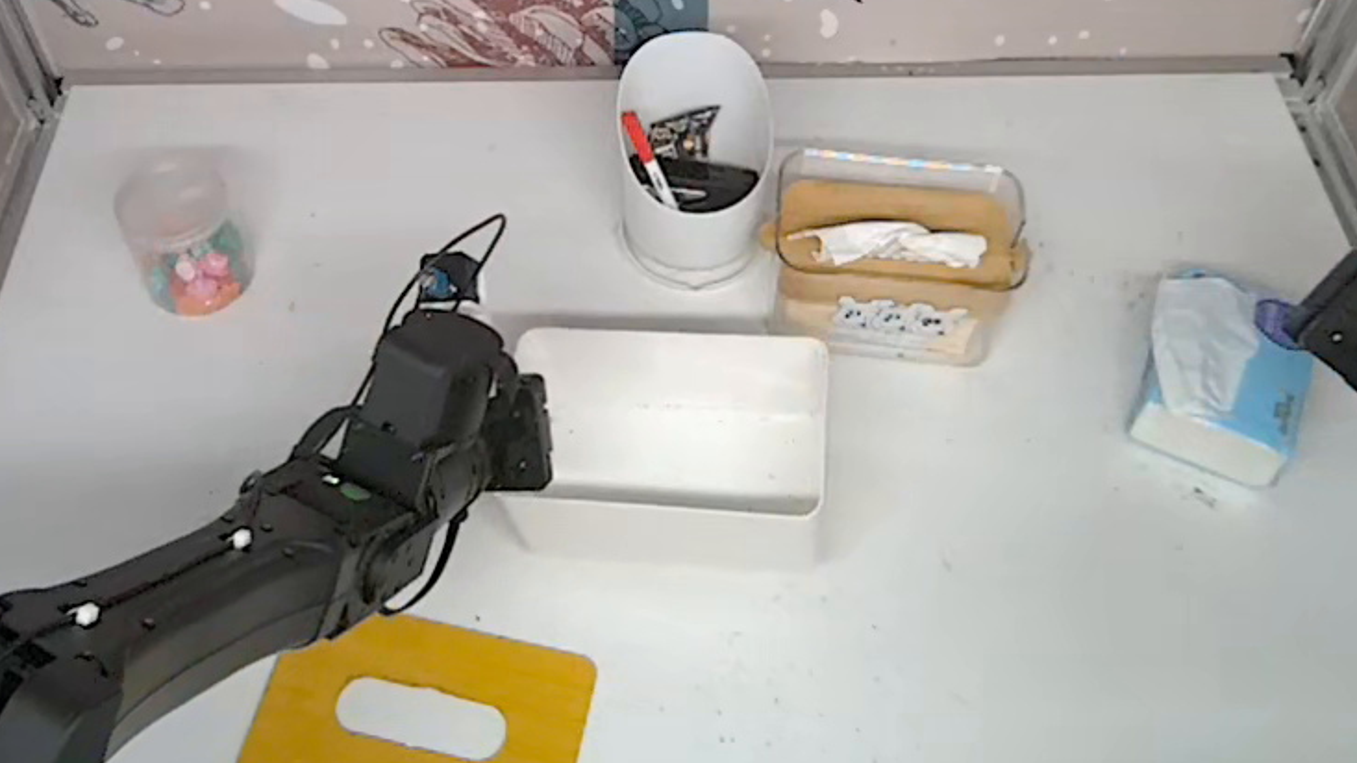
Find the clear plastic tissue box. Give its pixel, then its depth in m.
(874, 256), 0.949 m
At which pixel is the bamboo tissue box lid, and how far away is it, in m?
(983, 210), 1.031 m
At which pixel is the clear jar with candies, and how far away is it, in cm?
(199, 254), 106.6 cm
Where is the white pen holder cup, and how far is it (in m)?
(693, 108), 1.051 m
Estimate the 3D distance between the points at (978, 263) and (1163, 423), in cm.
16.6
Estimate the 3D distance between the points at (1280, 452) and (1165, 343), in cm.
10.3
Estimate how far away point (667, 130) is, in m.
1.06
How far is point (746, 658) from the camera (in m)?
0.89
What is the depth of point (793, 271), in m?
0.98
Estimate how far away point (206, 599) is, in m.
0.55
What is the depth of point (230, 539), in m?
0.59
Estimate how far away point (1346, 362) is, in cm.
80.1
